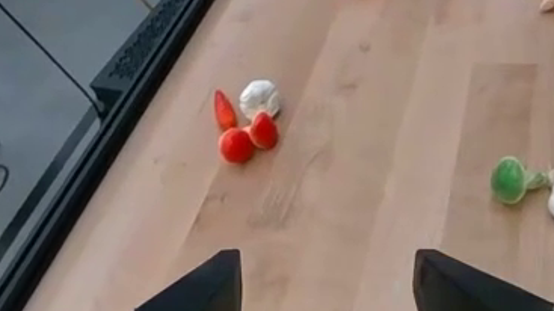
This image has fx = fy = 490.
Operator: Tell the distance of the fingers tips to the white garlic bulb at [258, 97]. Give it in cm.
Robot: 32.9 centimeters
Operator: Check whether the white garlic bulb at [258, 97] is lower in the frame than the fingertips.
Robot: No
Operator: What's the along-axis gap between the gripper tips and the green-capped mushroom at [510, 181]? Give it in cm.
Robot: 20.4 centimeters
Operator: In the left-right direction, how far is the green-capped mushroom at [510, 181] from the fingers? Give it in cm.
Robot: Right by 13.6 centimeters
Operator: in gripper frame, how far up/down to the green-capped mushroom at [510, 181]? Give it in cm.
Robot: Down by 4.4 centimeters
